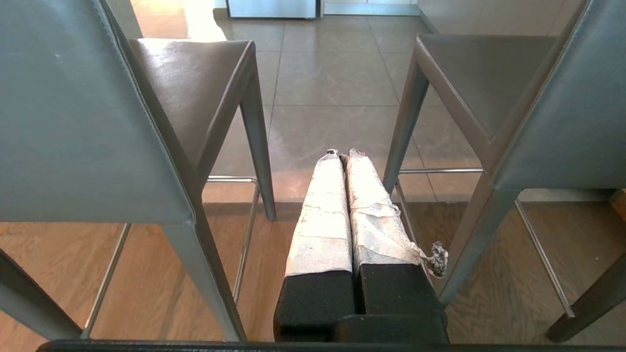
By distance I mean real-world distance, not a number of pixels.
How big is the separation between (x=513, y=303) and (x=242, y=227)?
2.578 feet

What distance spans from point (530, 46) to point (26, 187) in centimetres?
80.4

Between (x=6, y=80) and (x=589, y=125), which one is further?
(x=589, y=125)

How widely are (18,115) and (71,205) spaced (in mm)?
112

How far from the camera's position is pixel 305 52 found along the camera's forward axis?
1857 millimetres

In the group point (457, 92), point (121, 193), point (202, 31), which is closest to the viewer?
point (121, 193)

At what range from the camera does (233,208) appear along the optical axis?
3.407 ft

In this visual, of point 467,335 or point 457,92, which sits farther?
point 467,335

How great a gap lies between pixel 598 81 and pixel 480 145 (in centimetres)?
15.2

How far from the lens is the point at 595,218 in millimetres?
1029

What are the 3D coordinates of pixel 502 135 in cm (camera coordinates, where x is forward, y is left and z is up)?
(38.1, -22.4, 5.6)

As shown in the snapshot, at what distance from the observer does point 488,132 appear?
41.9 centimetres

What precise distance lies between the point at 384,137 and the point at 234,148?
0.609m

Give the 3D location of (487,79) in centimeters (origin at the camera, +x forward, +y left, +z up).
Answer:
(52.0, -28.2, 16.9)

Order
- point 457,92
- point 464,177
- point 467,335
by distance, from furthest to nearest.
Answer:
point 464,177, point 467,335, point 457,92

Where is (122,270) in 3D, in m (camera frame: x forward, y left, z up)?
(0.870, 0.538, -0.247)

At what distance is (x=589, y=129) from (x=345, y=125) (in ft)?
3.499

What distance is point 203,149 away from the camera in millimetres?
374

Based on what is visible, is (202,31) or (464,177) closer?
(464,177)

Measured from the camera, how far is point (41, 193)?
0.302 m

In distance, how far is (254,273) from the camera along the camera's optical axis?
88.1 centimetres

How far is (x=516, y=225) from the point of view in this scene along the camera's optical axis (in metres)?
1.007

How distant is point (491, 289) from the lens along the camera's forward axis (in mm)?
856
